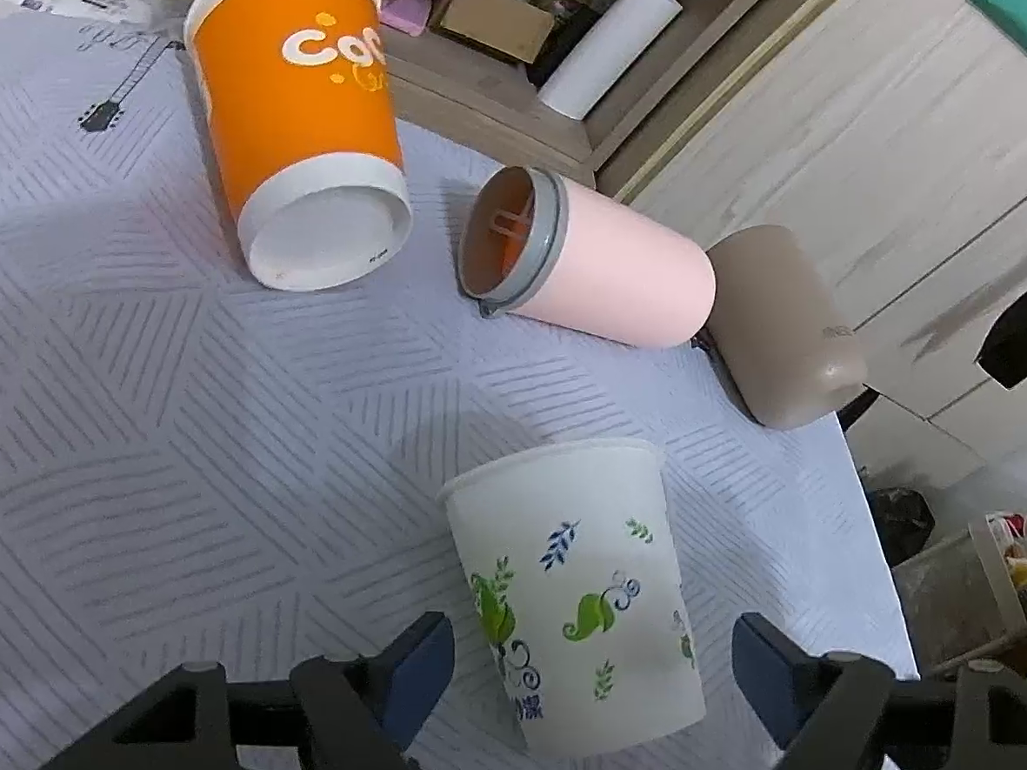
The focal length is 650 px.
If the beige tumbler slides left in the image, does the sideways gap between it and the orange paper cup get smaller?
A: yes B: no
A
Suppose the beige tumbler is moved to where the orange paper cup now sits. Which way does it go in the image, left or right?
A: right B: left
B
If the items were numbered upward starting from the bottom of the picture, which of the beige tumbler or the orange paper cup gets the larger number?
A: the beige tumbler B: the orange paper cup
B
